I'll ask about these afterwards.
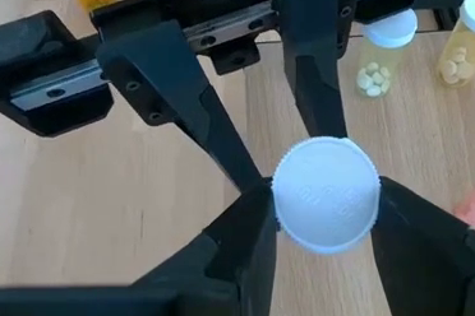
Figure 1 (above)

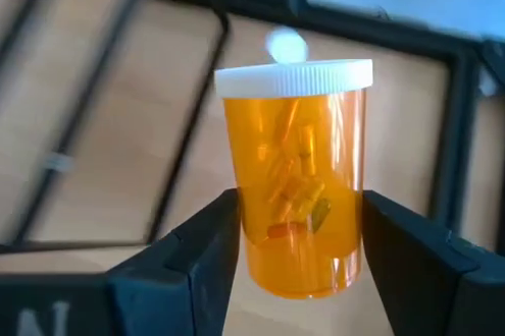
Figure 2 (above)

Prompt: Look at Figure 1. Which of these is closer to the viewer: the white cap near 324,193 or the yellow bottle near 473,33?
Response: The nearer one is the white cap.

